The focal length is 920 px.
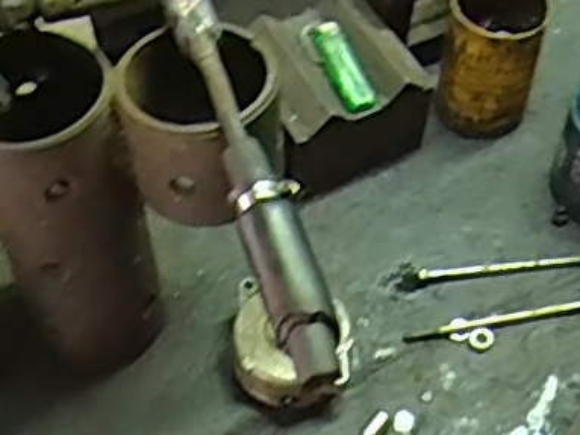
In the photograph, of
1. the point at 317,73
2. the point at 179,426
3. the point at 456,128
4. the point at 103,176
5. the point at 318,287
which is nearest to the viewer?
the point at 318,287

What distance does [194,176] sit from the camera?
0.495 meters

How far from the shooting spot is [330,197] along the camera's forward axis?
0.732 meters

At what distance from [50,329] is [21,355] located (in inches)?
2.57

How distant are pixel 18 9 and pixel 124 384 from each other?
272mm

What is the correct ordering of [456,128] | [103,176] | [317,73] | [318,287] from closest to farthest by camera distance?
1. [318,287]
2. [103,176]
3. [317,73]
4. [456,128]

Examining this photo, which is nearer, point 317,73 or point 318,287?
point 318,287

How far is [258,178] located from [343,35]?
310mm

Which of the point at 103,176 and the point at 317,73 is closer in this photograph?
the point at 103,176

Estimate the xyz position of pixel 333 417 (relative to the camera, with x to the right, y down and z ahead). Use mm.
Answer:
(30, 136, 632)

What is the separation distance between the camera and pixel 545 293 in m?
0.684

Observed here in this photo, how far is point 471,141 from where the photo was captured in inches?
30.61

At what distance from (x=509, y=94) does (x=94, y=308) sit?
0.367 meters

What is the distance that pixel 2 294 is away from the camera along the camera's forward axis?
689mm

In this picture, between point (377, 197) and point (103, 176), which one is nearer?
point (103, 176)

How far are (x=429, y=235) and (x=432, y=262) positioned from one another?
0.090 ft

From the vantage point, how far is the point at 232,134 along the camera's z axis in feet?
1.515

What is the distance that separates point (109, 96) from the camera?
48.5 centimetres

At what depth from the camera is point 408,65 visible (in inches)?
27.74

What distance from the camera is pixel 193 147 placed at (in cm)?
47.5

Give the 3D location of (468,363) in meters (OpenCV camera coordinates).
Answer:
(0.126, 0.102, 0.649)

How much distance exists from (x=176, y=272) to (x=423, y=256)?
18.7 cm

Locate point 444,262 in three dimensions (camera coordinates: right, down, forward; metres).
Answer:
(0.117, 0.034, 0.694)
